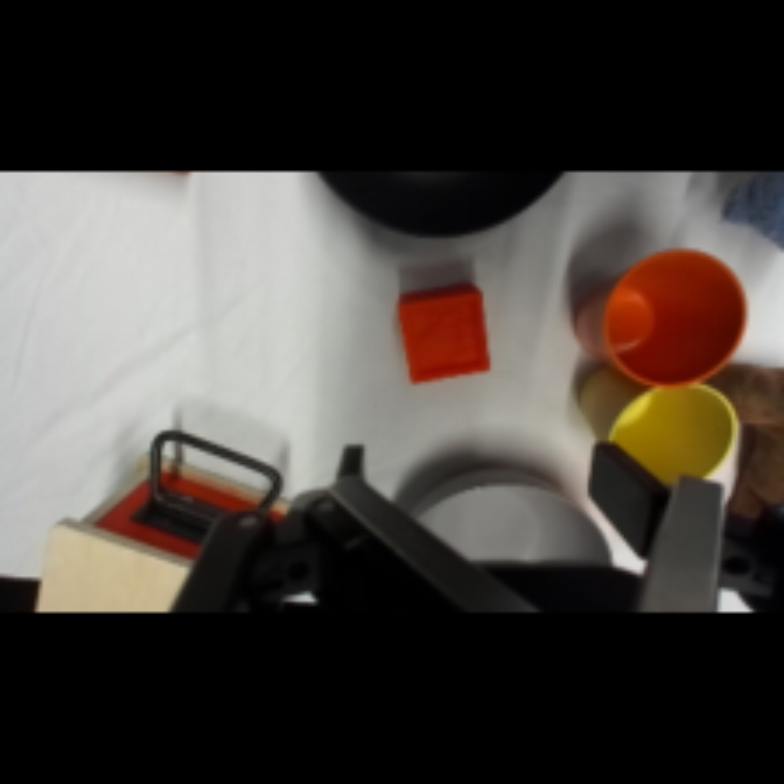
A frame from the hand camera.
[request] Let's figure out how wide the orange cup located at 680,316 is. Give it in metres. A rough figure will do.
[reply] approx. 0.09 metres
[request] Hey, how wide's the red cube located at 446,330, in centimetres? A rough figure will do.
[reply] approx. 5 centimetres
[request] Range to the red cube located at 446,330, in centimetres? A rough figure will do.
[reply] approx. 29 centimetres
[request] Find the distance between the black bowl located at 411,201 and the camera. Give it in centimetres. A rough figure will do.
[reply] approx. 29 centimetres
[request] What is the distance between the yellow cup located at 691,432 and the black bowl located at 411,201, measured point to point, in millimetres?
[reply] approx. 258 millimetres
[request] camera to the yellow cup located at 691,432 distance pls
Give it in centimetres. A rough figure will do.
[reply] approx. 30 centimetres
